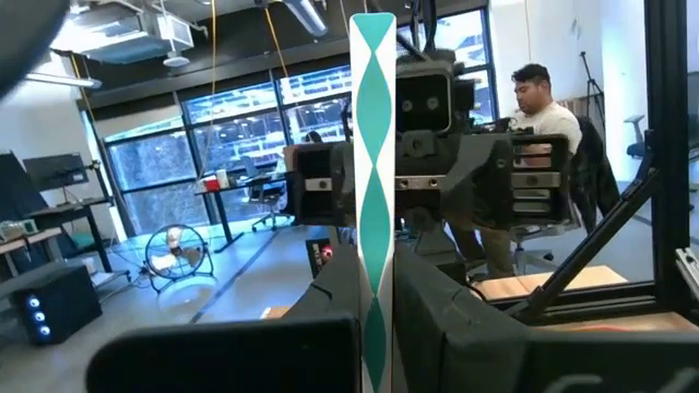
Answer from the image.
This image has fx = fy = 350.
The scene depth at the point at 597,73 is 3.77 m.
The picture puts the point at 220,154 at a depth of 4.84 m.
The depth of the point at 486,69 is 4.21 m.
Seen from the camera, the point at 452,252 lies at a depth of 0.57 m.
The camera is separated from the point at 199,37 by 4.49 m.
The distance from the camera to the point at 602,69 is 3.73 m.
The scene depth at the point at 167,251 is 3.67 m.
